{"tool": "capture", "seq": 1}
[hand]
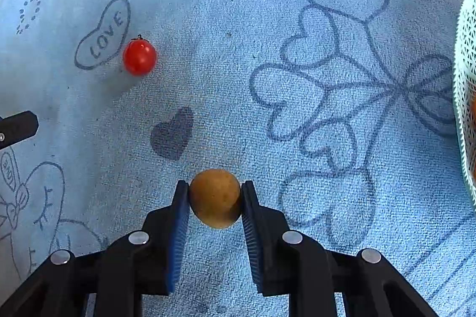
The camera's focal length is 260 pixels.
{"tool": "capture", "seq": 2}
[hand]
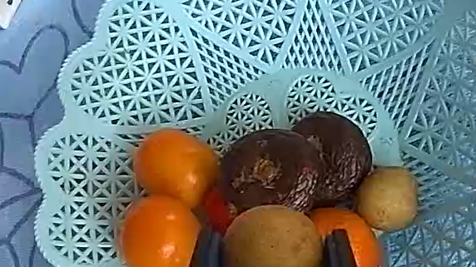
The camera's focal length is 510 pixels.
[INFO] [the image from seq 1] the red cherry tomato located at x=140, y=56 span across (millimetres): 26
